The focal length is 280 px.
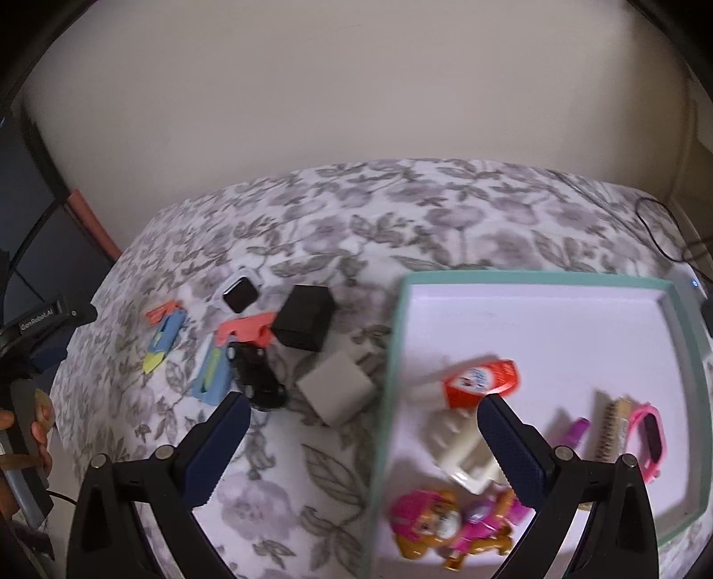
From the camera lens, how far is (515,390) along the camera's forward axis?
167 millimetres

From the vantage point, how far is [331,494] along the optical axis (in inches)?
6.32

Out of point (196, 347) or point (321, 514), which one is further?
point (196, 347)

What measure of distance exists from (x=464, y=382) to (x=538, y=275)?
0.362 feet

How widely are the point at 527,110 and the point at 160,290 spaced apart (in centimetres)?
65.4

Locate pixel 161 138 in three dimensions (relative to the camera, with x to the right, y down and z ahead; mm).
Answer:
(-525, -460, 462)

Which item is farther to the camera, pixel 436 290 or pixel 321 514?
pixel 436 290

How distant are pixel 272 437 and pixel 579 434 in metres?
0.224

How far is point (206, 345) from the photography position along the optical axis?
26.7 cm

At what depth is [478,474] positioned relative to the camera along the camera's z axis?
125 millimetres

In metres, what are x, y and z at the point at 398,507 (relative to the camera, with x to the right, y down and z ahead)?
(0.020, 0.107, 0.123)

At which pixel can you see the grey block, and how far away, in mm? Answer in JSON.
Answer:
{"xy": [336, 387], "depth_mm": 181}

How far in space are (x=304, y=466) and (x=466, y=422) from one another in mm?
119

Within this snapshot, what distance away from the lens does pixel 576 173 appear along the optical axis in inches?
12.22

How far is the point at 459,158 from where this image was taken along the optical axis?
1.221 ft

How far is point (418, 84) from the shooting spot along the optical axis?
296 millimetres

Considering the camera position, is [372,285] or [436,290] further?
[372,285]

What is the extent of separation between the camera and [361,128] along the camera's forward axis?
381 mm
